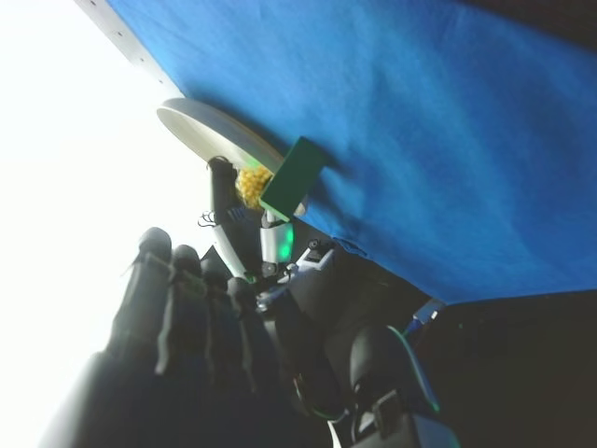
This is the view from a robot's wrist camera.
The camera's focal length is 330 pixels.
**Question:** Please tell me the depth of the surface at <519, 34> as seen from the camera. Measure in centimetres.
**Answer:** 6.2

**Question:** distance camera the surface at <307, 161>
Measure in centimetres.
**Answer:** 18.9

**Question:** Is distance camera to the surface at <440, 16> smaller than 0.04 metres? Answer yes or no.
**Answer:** no

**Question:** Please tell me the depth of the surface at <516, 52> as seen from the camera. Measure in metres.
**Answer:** 0.066

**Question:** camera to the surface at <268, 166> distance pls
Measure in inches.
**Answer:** 8.5

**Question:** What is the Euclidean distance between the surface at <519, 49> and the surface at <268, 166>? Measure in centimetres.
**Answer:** 16.6

